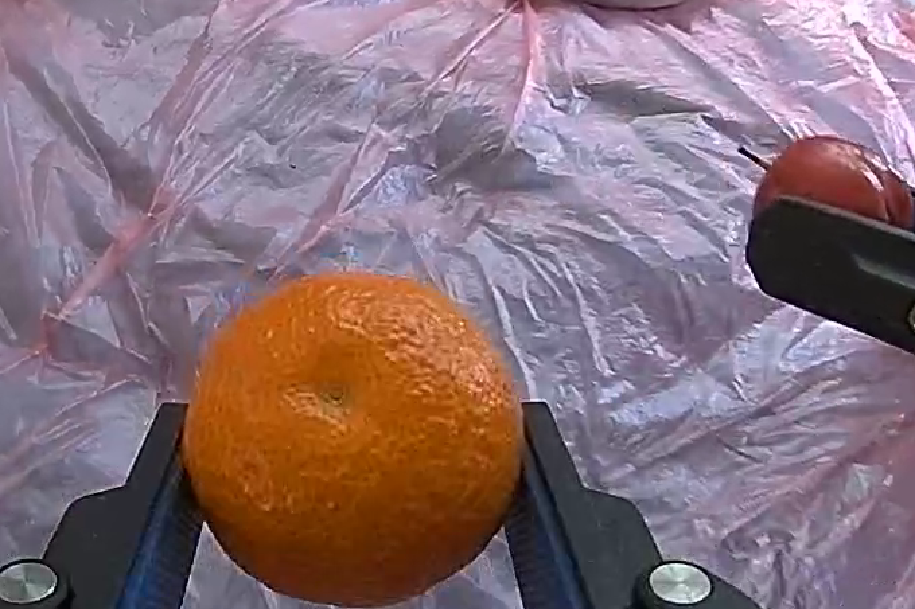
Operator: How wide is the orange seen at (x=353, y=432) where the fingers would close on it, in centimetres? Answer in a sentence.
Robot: Measured across, the orange seen at (x=353, y=432) comes to 4.2cm.
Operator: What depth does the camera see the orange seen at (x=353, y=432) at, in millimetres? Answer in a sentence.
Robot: Looking through the camera, the orange seen at (x=353, y=432) is about 91mm away.
